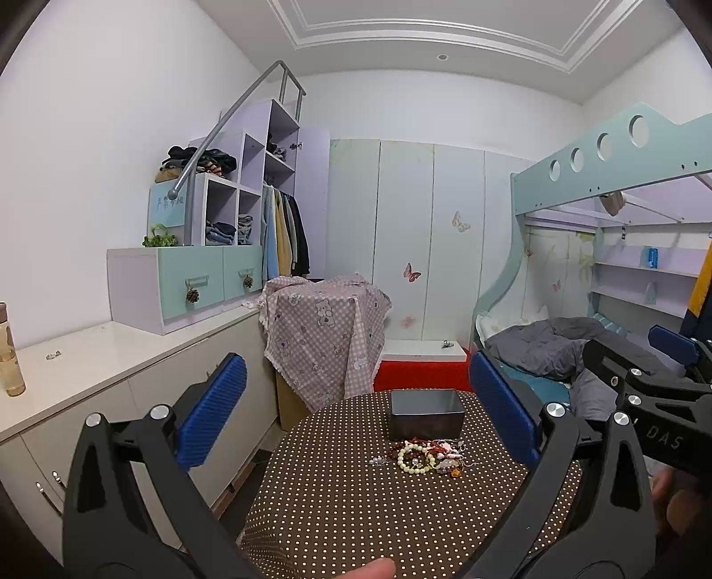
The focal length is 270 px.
Pick the farther one: point column 194, row 112 or point column 592, row 300.
Answer: Point column 592, row 300.
Measured from the camera, is point column 478, row 283 farther than point column 224, row 143? Answer yes or no.
Answer: Yes.
Is the camera closer to point column 525, row 208 than to point column 166, row 350? Answer yes or no.
Answer: No.
Estimate, in the real 3D scene, the distance from point column 592, row 300 to point column 478, row 283.
Answer: About 46.0 inches.
How far does point column 275, row 483 lie from the point of view of this shot?
Answer: About 12.7 inches.
I want to know how far point column 194, row 112 is from point column 224, row 143.
Answer: About 14.5 inches.
